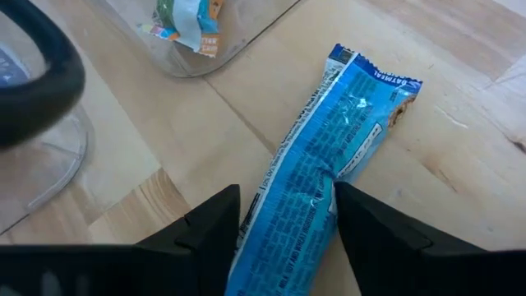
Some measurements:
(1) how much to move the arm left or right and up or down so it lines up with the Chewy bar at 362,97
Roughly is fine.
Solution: 3 cm to the right; 4 cm up.
